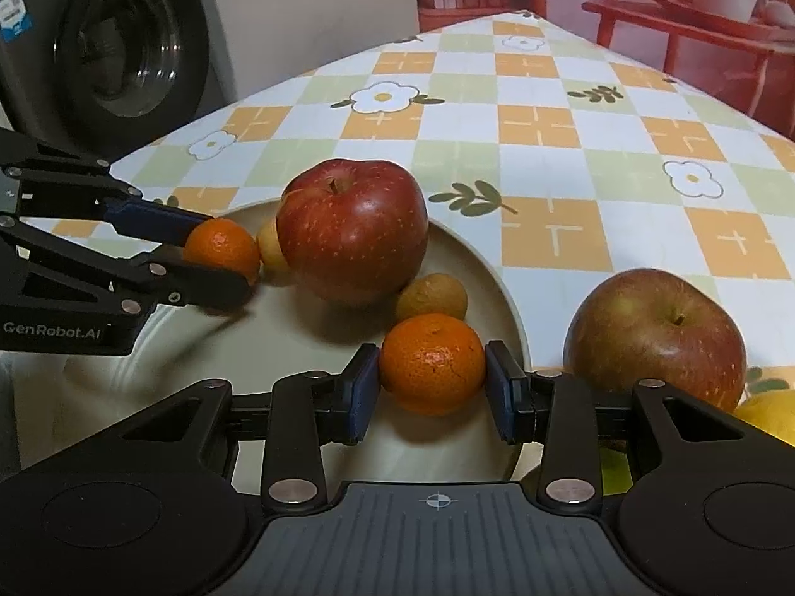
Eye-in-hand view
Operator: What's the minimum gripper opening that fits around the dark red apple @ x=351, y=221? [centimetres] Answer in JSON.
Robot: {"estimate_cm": 5.9}
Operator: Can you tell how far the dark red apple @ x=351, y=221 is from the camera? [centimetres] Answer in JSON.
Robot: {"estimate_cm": 16.6}
